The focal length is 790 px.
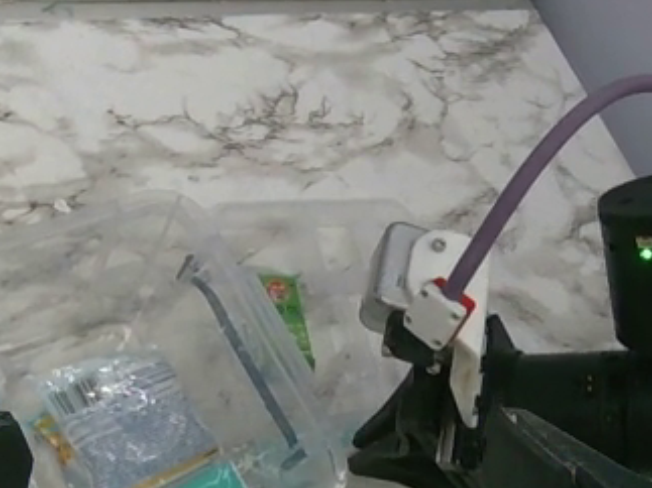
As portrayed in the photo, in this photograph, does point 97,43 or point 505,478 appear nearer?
point 505,478

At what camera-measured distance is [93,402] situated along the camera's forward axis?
0.377 meters

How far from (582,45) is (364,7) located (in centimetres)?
26.0

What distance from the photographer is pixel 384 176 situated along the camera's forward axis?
605mm

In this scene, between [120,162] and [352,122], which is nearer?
[120,162]

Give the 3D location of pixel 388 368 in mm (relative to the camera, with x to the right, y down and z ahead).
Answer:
(41, 82, 517)

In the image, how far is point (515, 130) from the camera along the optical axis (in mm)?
700

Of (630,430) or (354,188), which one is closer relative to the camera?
(630,430)

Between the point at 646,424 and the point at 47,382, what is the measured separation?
0.894 feet

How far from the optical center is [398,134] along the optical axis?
63.4cm

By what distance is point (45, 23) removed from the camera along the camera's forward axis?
54.3cm

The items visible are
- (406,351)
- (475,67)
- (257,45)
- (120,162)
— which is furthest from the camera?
(475,67)

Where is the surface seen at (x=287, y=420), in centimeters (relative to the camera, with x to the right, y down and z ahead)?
(-1.8, 8.4, 37.2)

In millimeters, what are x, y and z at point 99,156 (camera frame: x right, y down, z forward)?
(-144, -55, 507)

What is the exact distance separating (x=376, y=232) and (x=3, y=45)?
279mm

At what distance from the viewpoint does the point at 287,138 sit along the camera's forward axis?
0.584 meters

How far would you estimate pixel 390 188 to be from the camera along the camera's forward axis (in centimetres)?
60.1

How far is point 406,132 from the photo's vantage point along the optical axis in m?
0.639

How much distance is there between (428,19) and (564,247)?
9.36 inches

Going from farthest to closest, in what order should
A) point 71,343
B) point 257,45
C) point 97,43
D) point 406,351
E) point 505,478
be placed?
point 257,45 > point 97,43 > point 71,343 > point 406,351 > point 505,478

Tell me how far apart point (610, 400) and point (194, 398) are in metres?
0.229

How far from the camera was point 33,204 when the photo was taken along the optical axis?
1.542 feet

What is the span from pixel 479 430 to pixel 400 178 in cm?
30.6
